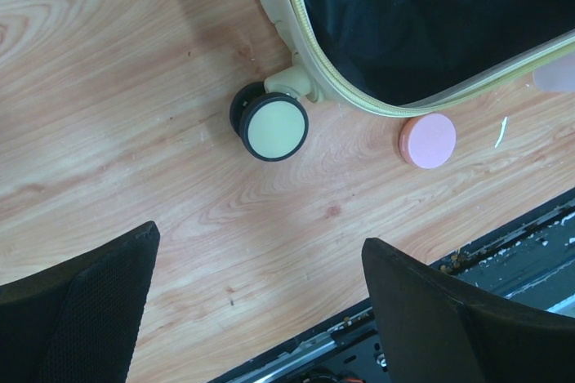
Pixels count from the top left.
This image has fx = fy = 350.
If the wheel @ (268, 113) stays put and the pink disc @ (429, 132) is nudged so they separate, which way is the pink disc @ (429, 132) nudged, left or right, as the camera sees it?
right

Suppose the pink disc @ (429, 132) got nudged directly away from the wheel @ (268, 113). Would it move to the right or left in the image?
right

